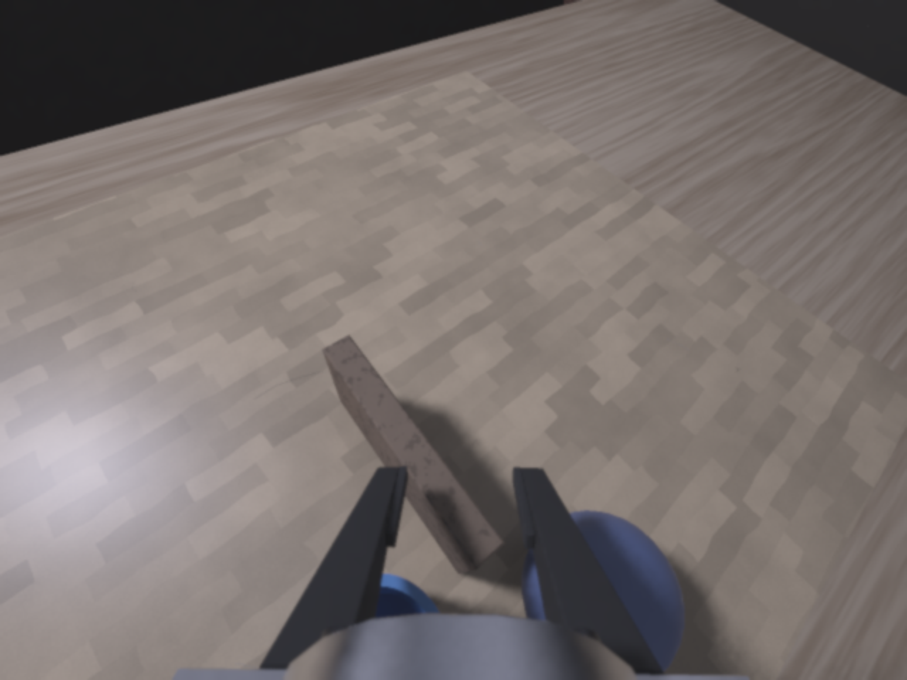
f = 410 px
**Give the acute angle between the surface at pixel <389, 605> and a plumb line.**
90 deg

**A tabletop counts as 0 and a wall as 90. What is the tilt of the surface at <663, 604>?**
24 deg

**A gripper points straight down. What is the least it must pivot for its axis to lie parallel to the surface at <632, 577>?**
81 deg

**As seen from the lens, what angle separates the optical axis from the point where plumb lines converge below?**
31 deg

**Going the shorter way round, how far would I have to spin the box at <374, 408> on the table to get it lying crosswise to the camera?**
52 deg

